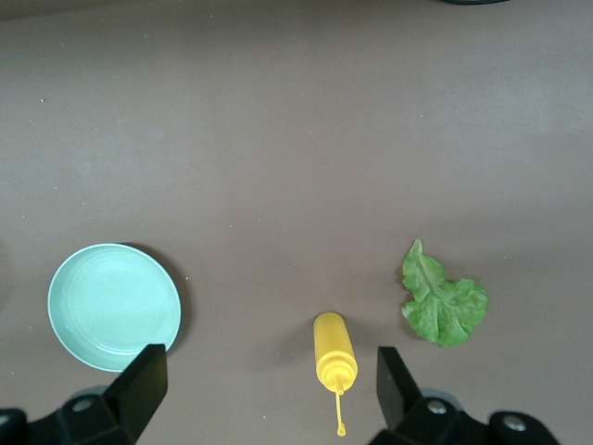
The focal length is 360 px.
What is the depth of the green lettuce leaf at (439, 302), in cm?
56.3
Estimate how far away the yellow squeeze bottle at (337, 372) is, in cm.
41.4
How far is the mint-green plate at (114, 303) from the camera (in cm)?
54.8
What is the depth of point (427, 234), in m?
0.529
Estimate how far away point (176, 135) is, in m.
0.516
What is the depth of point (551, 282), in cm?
53.5
